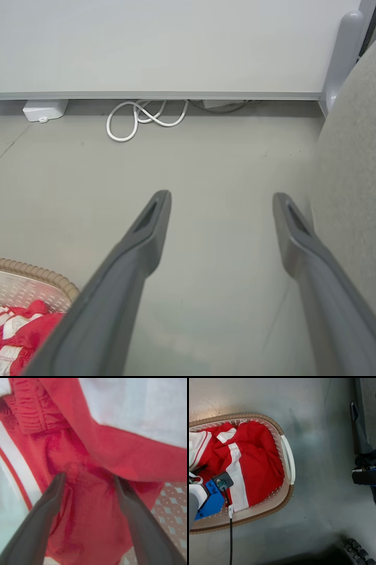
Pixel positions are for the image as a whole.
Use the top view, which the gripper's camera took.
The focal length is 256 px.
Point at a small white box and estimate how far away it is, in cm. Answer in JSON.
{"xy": [43, 110], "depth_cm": 64.6}
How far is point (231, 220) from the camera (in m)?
0.455
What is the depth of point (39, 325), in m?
0.268
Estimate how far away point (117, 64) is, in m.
0.547
